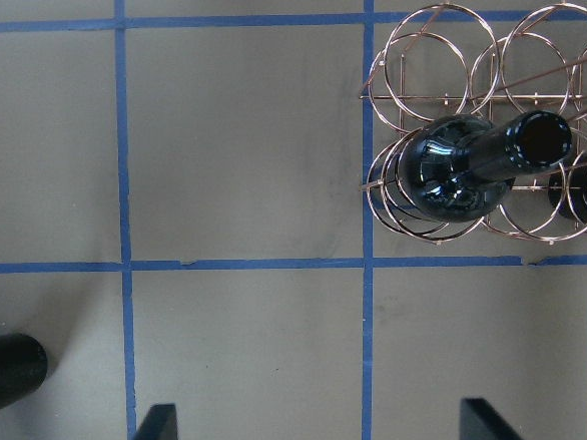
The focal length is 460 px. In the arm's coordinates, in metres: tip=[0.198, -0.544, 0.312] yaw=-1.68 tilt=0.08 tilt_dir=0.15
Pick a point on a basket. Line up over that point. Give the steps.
Basket: at (429, 55)
Where the gripper would land: (300, 292)
Error right in the picture ≈ 0.130 m
Error up in the picture ≈ 0.231 m
Picture right, in the arm's axes = (cos(yaw), sin(yaw)) = (cos(-1.68), sin(-1.68)) = (-0.109, -0.994)
Picture up, in the arm's axes = (-sin(yaw), cos(yaw)) = (0.994, -0.109)
Move = error right × picture right + error up × picture up = 0.130 × (-0.109, -0.994) + 0.231 × (0.994, -0.109) = (0.215, -0.154) m
Target = tip + move = (0.198, -0.544) + (0.215, -0.154) = (0.413, -0.698) m
Length of the move = √(0.215² + (-0.154)²) = 0.264 m
Already lined up (within 0.02 m)? 0.264 ≥ 0.02, so no
